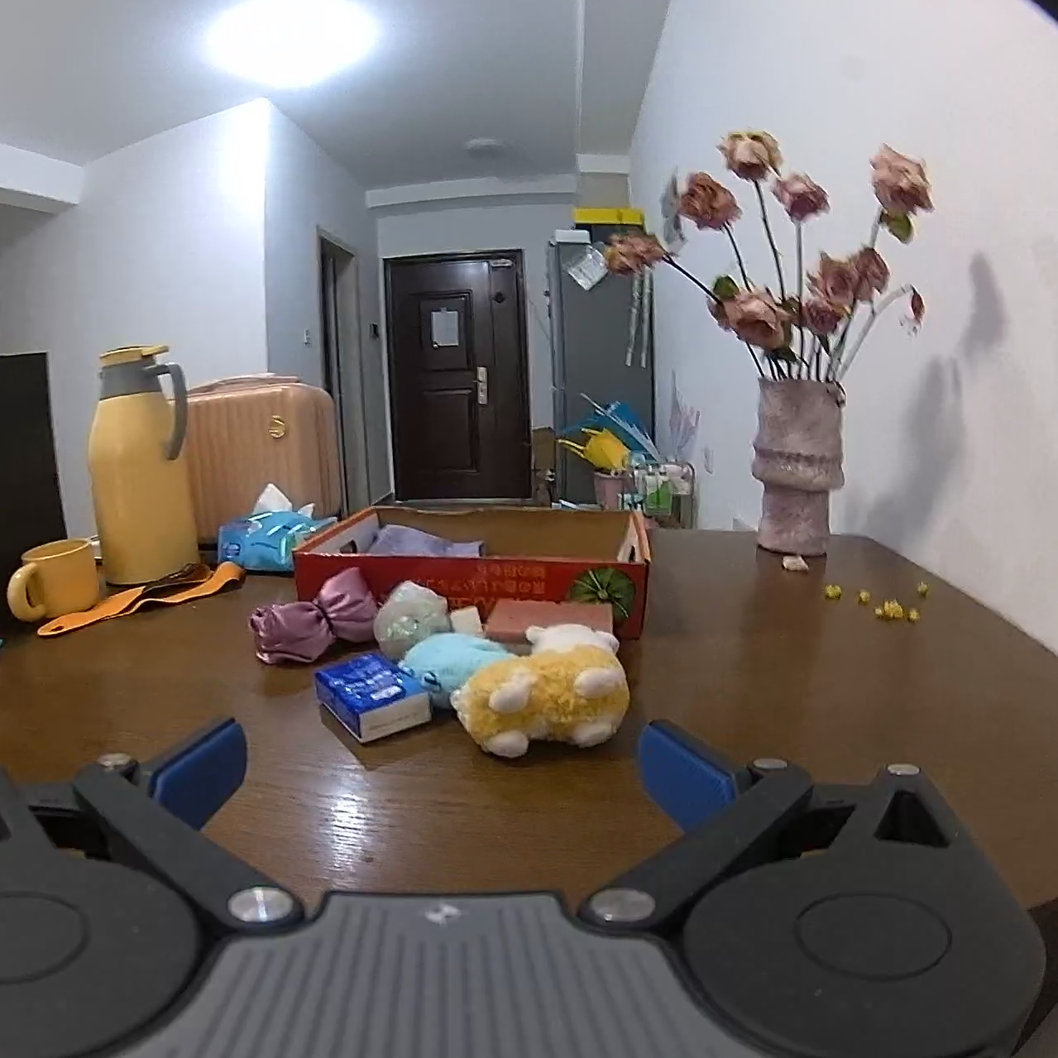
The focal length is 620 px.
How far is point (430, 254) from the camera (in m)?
4.550
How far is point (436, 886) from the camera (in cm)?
26.0
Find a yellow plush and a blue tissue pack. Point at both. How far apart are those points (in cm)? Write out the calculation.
Yellow plush: at (569, 690), depth ~ 34.6 cm
Blue tissue pack: at (367, 693), depth ~ 39.4 cm
Gap across the image ~ 12.2 cm
Depth gap = 39.4 - 34.6 = 4.8 cm
Total distance = sqrt(gap across the image**2 + depth gap**2) = sqrt(12.2**2 + 4.8**2) = 13.1 cm
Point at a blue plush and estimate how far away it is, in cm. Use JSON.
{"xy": [445, 660], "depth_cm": 41.3}
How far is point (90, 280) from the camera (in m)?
2.880
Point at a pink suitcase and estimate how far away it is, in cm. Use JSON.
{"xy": [257, 428], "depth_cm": 82.4}
